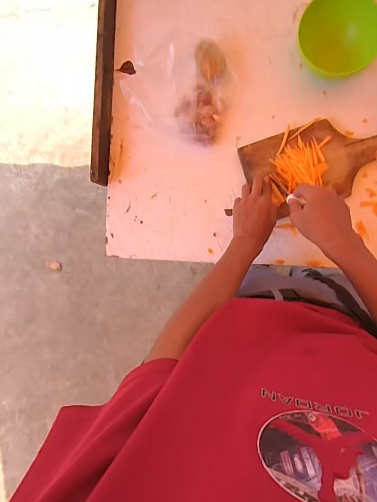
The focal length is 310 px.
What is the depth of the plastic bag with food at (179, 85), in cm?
60.4
